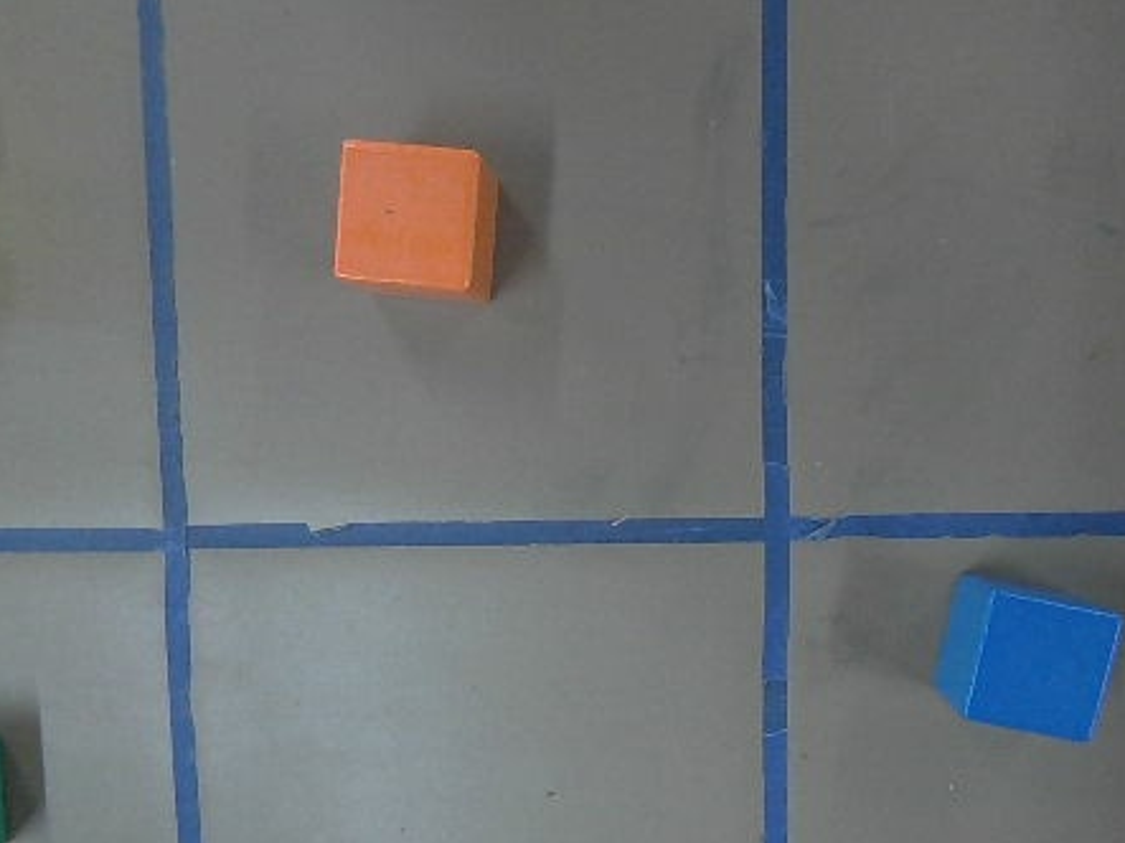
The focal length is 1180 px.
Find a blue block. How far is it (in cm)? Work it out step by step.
Position in the image: (1027, 653)
Edge pixels: (945, 641), (1109, 678)
Apparent size = √((1109 - 945)² + (678 - 641)²) = 168 px
Real size ≈ 6.1 cm
Depth = focal length · real size / apparent size = 1180 · 6.1 / 168 = 42.8 cm
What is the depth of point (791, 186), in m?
0.460
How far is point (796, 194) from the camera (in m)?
0.460
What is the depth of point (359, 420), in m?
0.476
